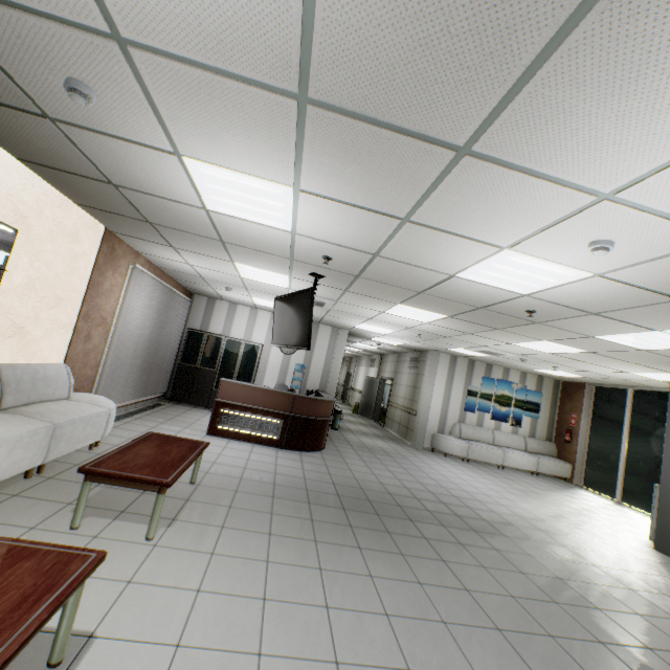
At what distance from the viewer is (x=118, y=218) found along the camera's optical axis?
4723 millimetres

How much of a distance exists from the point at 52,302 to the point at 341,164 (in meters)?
4.52

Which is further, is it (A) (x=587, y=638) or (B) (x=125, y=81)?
(A) (x=587, y=638)

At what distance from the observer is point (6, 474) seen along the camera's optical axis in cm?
322

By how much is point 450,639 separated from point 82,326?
6.11 m

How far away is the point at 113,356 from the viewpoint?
6.26m

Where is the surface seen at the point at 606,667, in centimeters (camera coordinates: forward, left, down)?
(266, -216, 264)

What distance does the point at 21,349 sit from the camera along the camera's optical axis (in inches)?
166

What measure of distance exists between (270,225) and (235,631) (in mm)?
3590

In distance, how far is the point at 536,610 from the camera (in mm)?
3234

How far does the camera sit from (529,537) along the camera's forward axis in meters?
5.15

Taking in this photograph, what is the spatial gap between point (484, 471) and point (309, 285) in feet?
24.9

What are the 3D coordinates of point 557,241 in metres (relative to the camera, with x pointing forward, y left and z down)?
(2.83, -1.88, -0.79)

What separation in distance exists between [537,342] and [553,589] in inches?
174

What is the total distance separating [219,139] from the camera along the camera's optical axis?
96.5 inches

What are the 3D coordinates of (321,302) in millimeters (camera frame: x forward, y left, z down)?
(7129, 278, -702)

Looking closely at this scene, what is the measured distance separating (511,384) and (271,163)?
11.7 meters

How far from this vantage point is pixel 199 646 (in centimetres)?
206

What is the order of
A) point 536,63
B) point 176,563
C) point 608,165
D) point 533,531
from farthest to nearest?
point 533,531 → point 176,563 → point 608,165 → point 536,63

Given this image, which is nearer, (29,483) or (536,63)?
(536,63)

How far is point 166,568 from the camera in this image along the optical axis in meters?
2.69

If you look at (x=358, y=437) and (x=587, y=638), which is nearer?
(x=587, y=638)

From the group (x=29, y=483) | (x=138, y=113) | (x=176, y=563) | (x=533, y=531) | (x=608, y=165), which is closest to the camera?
(x=608, y=165)
